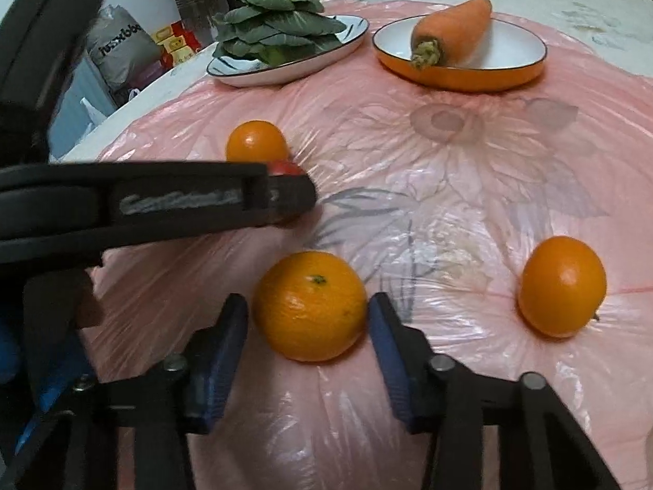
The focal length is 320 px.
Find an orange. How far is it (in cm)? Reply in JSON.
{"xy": [309, 301], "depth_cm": 10.6}
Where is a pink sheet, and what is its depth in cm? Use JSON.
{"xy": [440, 190], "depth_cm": 15.1}
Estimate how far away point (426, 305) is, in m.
0.117
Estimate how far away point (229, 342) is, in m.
0.090
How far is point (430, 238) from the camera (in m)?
0.136
